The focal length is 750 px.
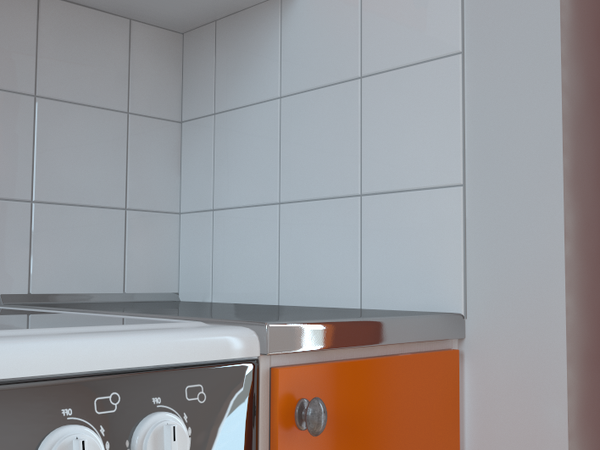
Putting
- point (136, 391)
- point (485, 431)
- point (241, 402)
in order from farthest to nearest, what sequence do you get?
point (485, 431)
point (241, 402)
point (136, 391)

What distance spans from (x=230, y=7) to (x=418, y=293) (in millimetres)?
665

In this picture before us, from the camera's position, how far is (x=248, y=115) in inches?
54.2

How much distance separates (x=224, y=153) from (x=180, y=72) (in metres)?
0.23

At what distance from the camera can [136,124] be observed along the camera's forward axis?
1458 mm

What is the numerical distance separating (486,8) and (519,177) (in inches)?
9.5

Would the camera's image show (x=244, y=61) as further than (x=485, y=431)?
Yes

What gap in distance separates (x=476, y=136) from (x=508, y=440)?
406mm

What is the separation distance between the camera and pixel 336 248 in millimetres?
1200

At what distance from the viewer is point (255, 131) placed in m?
1.36

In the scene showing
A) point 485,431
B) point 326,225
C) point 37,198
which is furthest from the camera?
point 37,198

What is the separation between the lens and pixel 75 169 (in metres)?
1.36

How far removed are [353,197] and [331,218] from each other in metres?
0.05

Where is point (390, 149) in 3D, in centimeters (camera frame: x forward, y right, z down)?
(113, 14, -11)

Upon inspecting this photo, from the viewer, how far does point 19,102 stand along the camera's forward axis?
129 cm

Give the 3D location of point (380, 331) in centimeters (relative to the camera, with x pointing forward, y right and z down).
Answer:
(90, 10, 13)

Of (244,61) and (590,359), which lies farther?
(244,61)

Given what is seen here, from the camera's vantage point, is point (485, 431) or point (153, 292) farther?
point (153, 292)

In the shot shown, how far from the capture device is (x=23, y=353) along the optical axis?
23.4 inches

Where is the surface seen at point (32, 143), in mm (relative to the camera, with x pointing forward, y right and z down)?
(1308, -467, -142)

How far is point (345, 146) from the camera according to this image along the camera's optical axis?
120 cm

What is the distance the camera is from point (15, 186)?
1.28 meters

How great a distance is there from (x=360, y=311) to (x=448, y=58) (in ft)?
1.25
